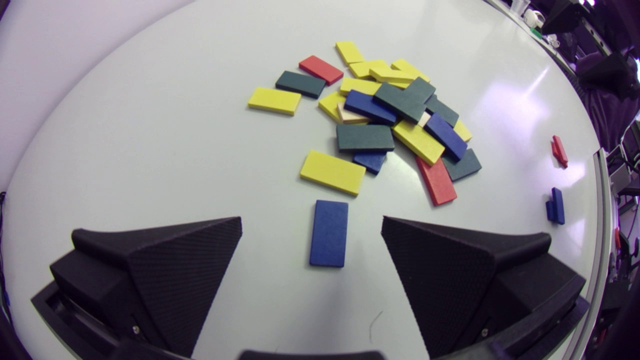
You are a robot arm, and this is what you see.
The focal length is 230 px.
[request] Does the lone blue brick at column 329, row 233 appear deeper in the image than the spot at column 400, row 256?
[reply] Yes
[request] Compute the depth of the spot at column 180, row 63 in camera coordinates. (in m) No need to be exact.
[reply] 0.23
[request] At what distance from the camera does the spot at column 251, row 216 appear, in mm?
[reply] 144
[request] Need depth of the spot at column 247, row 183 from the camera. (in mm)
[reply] 155
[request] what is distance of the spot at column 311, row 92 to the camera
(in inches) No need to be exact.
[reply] 7
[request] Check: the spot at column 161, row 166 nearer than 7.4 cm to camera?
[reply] No
